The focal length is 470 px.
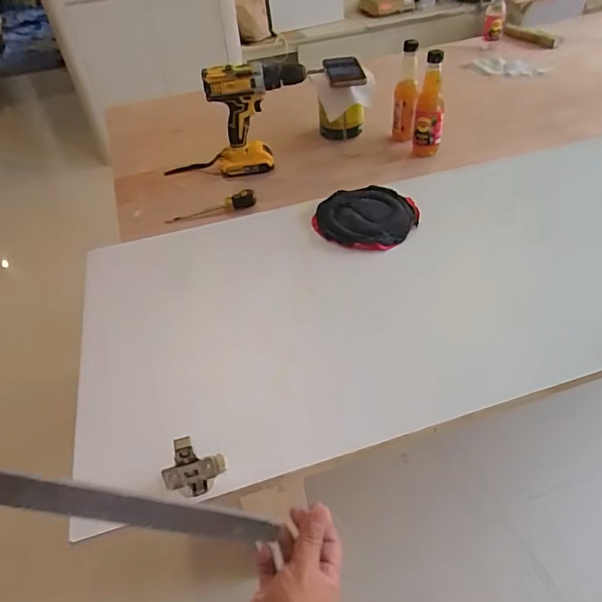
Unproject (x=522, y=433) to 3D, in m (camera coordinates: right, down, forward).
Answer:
(0.584, 0.351, 1.232)

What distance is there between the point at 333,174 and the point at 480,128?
1.362 ft

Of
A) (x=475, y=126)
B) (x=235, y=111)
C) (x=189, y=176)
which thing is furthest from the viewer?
(x=475, y=126)

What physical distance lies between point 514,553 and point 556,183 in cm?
88.5

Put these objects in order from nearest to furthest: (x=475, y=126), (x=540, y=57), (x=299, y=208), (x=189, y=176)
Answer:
(x=299, y=208)
(x=189, y=176)
(x=475, y=126)
(x=540, y=57)

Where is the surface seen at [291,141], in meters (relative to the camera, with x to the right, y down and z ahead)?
(-0.023, -0.383, 1.118)

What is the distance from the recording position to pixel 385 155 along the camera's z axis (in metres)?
0.997

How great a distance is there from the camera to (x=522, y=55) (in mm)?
1378

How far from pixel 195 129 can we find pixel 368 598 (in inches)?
54.41

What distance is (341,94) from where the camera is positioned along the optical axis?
981mm

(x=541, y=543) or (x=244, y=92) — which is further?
(x=541, y=543)

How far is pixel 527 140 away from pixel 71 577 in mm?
1403

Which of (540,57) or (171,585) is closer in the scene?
(171,585)

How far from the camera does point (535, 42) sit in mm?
1425

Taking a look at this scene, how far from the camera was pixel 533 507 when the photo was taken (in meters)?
1.164

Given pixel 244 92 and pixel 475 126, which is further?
pixel 475 126

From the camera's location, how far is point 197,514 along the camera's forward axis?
1.268 ft

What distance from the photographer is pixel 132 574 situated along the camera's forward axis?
1060 mm

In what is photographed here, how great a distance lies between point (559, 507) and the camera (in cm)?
115.3

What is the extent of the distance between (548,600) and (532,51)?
147.5cm

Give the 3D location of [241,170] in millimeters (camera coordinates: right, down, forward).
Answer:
(-125, -273, 975)

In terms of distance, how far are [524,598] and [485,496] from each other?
229mm

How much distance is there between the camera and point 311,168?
97.5 centimetres
